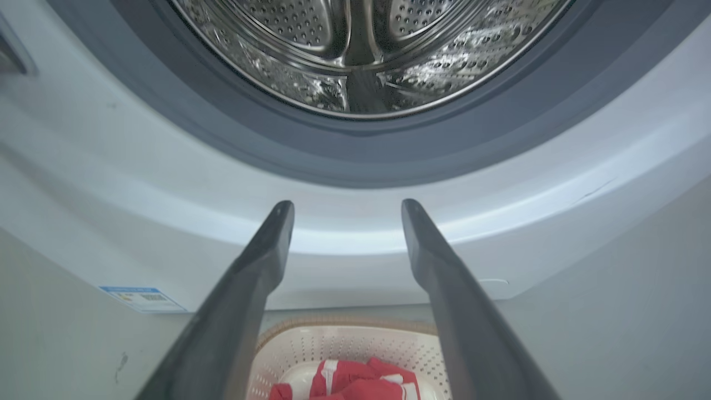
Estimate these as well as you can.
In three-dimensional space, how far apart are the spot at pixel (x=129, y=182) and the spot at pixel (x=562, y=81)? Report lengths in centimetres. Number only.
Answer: 33.5
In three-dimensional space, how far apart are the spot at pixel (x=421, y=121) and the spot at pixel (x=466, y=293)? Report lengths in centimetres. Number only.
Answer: 23.4
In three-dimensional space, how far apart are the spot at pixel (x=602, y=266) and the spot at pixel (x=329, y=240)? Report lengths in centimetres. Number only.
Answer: 66.9
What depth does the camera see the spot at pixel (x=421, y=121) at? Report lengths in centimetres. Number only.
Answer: 27.6
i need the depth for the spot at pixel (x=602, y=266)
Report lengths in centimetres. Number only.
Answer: 59.6
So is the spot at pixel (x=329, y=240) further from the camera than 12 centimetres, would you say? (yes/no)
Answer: Yes
